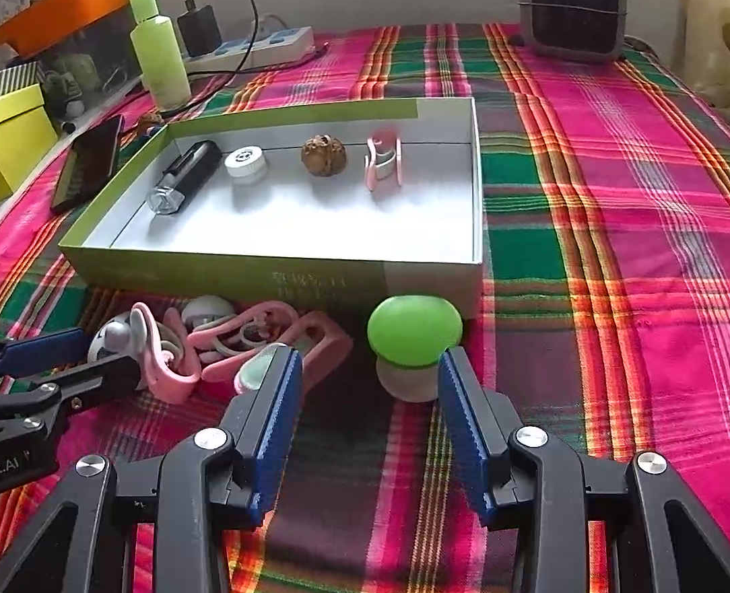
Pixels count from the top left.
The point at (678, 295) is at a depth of 163 millimeters.
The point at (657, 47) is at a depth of 470 millimeters.
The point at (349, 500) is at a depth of 138 millimeters.
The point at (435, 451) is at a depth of 145 millimeters.
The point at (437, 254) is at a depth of 204 millimeters.
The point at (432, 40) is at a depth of 432 millimeters.
